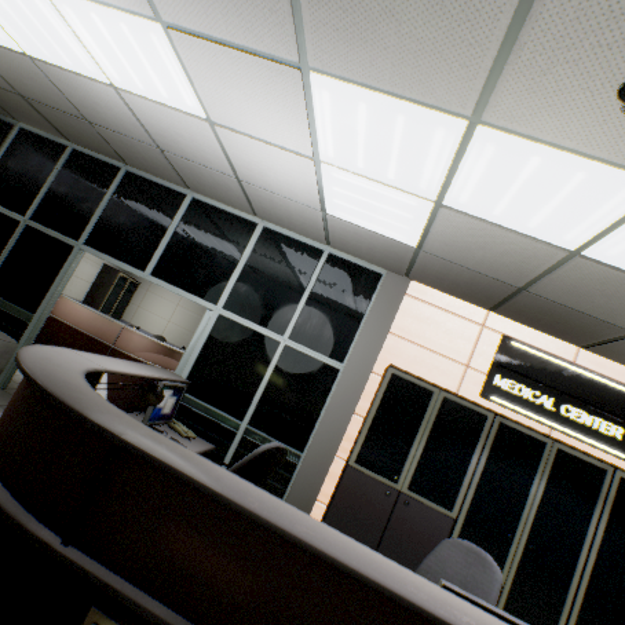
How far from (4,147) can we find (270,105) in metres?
5.29

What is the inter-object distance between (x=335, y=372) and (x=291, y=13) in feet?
12.2

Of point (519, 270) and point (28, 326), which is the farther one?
point (28, 326)

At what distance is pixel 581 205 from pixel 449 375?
2.72m

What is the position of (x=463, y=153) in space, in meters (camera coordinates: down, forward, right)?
(-0.96, 2.65, 0.90)

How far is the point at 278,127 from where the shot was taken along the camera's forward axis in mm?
3237

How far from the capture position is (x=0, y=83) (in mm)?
4965

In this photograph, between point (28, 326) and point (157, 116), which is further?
point (28, 326)

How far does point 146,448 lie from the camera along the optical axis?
163 cm

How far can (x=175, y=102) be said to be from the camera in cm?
356

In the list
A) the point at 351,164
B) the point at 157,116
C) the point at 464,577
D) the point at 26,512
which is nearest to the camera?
the point at 26,512

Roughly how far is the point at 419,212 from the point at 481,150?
104 centimetres

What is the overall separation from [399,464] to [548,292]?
209cm

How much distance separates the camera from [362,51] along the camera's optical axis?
2.19m

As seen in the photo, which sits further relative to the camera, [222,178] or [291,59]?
[222,178]

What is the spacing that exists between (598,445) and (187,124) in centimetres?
513

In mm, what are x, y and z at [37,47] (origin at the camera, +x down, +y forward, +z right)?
(-2334, 3684, -2418)

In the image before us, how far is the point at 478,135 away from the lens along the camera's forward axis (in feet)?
7.96

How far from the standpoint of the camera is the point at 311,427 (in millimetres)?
5035

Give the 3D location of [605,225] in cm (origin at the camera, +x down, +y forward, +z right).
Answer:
(-53, 271, 176)

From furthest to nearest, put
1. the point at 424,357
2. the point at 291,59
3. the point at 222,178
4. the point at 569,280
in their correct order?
the point at 424,357
the point at 222,178
the point at 569,280
the point at 291,59

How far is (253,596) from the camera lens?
5.04 ft

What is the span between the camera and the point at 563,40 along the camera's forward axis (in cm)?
172
